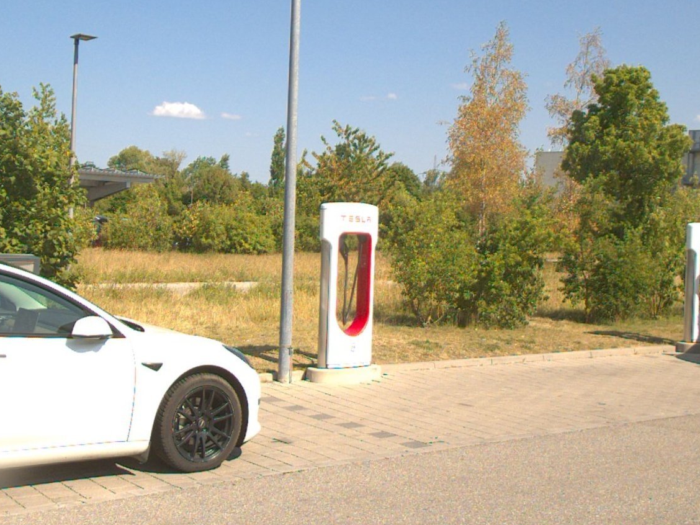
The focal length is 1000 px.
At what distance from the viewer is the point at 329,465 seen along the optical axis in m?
7.16

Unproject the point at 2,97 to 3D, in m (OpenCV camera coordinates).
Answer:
(-3.87, -1.75, 10.88)

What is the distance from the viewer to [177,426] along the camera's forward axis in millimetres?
6510

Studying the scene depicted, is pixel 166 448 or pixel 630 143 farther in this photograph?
pixel 630 143

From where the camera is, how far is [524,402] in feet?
33.2

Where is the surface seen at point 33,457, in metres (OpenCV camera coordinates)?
(-1.91, 1.13, 5.96)

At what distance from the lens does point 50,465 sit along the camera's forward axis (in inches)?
238

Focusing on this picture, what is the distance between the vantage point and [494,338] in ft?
46.5

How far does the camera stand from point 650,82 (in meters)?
24.5

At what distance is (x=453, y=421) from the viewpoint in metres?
8.89

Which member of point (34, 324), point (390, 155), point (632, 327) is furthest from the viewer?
point (390, 155)

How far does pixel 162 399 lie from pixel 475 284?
373 inches

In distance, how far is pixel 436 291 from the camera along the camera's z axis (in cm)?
1516

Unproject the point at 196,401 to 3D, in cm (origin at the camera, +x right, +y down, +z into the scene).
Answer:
(-104, 90, 676)

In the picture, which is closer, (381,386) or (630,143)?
(381,386)

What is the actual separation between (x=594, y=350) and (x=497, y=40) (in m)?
28.4

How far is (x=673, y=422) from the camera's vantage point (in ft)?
30.7

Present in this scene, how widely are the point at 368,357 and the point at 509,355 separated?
2.67 m

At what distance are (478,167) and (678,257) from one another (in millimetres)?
18110

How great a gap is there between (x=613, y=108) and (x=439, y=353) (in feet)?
47.3

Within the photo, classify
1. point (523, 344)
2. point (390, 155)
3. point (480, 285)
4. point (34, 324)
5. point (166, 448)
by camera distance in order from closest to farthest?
point (34, 324), point (166, 448), point (523, 344), point (480, 285), point (390, 155)

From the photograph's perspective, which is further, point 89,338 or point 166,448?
point 166,448

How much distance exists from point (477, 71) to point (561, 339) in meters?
27.2
